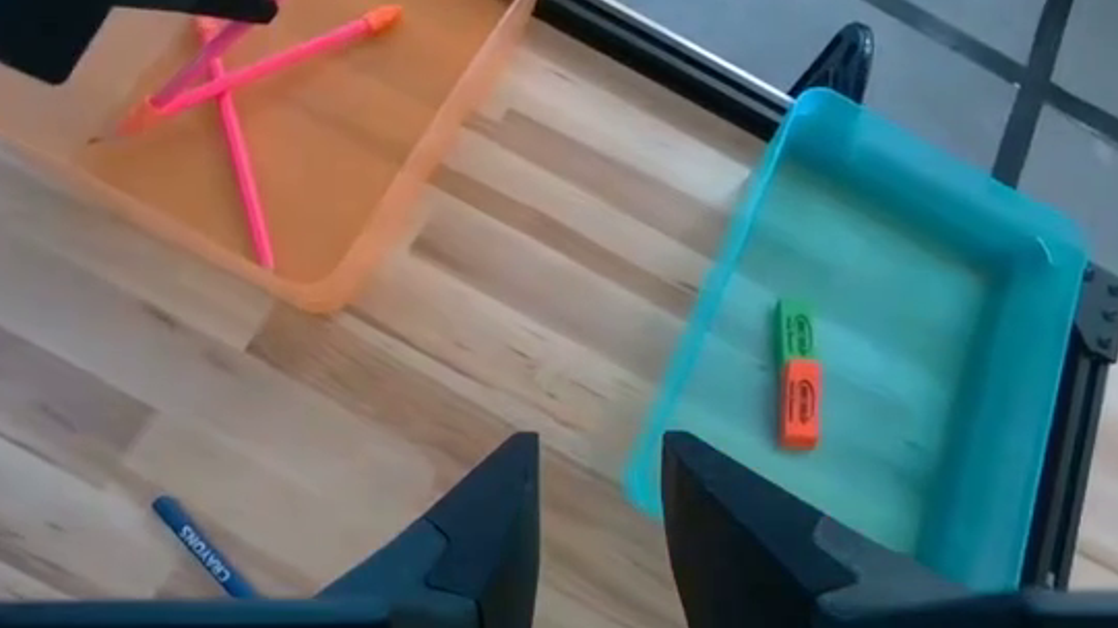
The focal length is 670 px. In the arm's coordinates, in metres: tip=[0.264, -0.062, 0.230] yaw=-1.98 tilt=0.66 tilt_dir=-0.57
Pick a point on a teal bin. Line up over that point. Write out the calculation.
Teal bin: at (1050, 323)
Where the gripper would land: (509, 517)
Offset right in the image: about 0.302 m
Offset up in the image: about 0.107 m
Image right, in the arm's axes = (cos(yaw), sin(yaw)) = (cos(-1.98), sin(-1.98)) = (-0.398, -0.917)
Image up, in the arm's axes = (-sin(yaw), cos(yaw)) = (0.917, -0.398)
Move = offset right * image right + offset up * image up = 0.302 * (-0.398, -0.917) + 0.107 * (0.917, -0.398) = (-0.022, -0.320) m
Target = tip + move = (0.264, -0.062) + (-0.022, -0.320) = (0.242, -0.382) m
Length of the move = sqrt((-0.022)^2 + (-0.320)^2) = 0.321 m
Lined up to begin with (within 0.02 m)? 0.321 >= 0.02, so no
